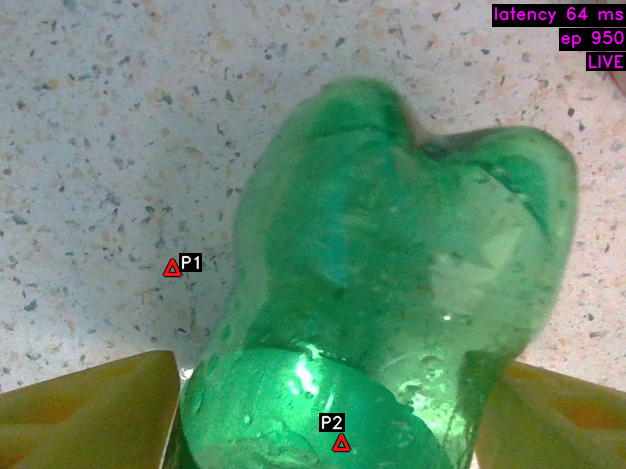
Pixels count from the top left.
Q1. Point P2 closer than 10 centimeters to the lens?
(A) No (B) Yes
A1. B

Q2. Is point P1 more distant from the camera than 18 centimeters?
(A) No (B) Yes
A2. A

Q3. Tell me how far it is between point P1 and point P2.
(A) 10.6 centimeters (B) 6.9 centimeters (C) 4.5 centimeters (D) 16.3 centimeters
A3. B

